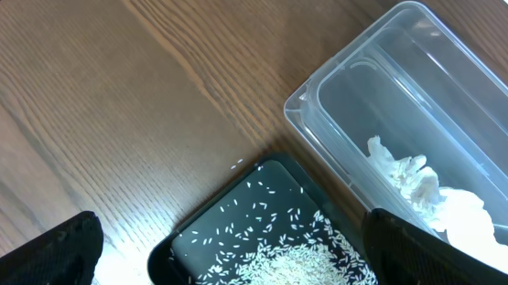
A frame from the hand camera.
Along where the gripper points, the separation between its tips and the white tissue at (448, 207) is 15.8 centimeters.
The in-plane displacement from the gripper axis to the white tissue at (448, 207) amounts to 22.2 centimeters to the right and 13.7 centimeters down.
